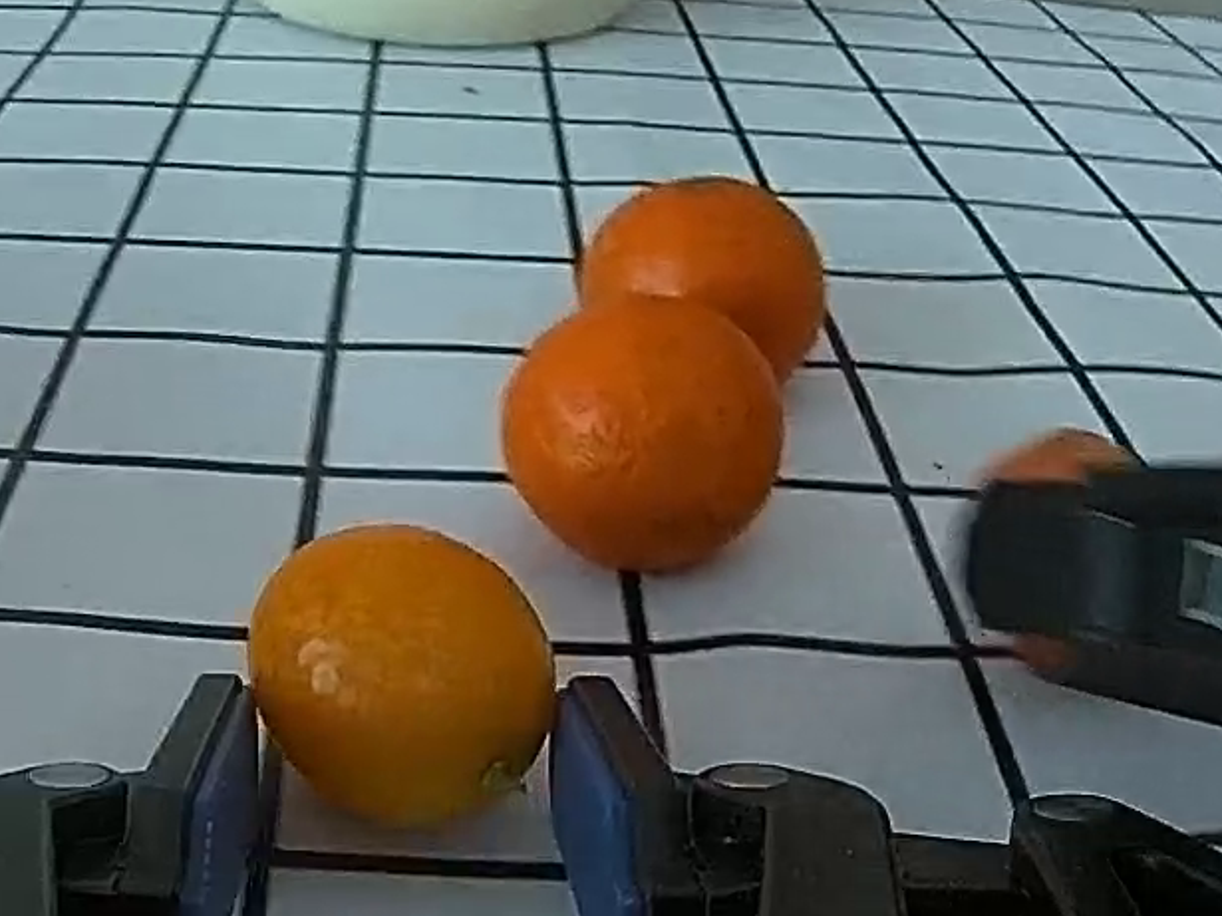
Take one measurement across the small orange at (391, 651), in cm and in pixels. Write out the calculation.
True size ≈ 3.2 cm
Opposite edges: (333, 534), (472, 811)
Size in the image = √((472 − 333)² + (811 − 534)²) = 310 px
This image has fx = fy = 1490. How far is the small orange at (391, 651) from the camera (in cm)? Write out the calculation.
Depth = focal length × true size ÷ size in the image = 1490 × 3.2 ÷ 310 = 15.4 cm
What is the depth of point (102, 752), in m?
0.178
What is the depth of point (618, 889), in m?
0.102
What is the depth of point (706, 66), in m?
0.418
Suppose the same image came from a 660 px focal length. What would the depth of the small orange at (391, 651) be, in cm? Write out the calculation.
Depth = focal length × true size ÷ size in the image = 660 × 3.2 ÷ 310 = 6.8 cm
